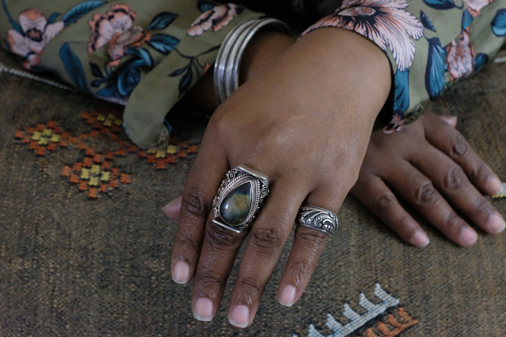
- Who's closer to the camera, the teardrop labradorite stone seen at (237, 204) or the silver bangle seen at (236, 52)?
- the teardrop labradorite stone
- Who's closer to the camera, the point at (148, 240) or the labradorite ring seen at (240, 198)?
- the labradorite ring seen at (240, 198)
- Calculate the distance from the point at (444, 177) to the labradorite ring seen at (240, 198). Report lengths in meters.
- 0.185 m
- How much distance separates the camera from the point at (56, 144) in meters?
- 0.390 m
- what depth is the point at (444, 177) at
Report lengths in meters.
- 0.403 m
